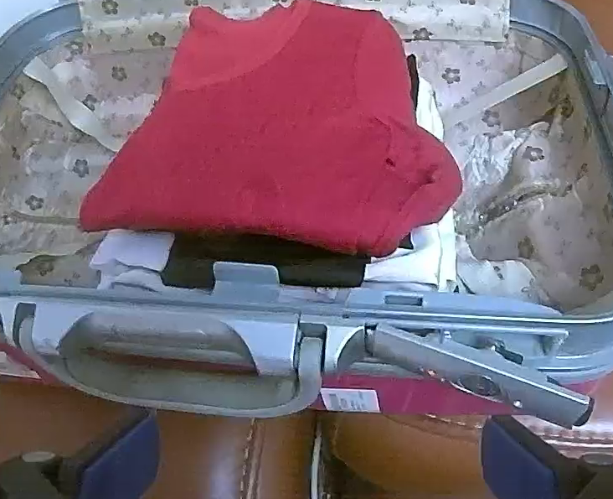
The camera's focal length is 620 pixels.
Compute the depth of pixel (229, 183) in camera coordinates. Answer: 13.3 in
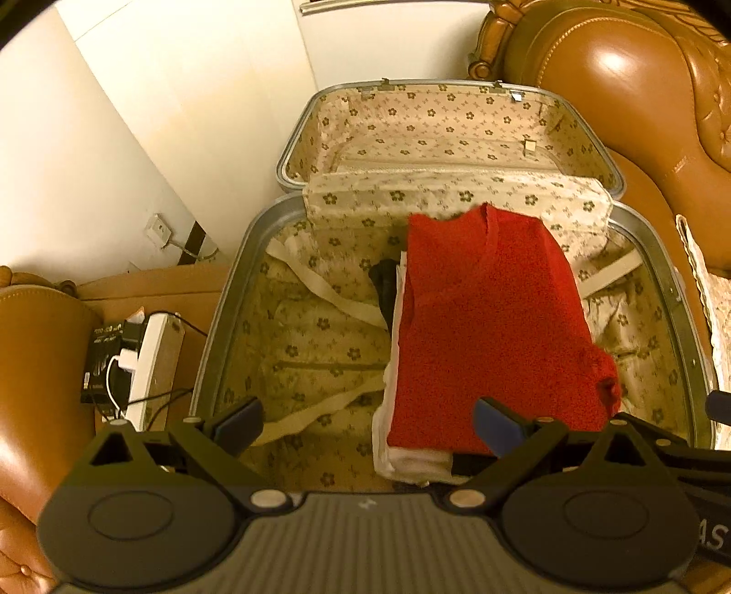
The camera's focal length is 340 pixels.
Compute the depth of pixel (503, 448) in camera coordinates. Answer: 4.2 in
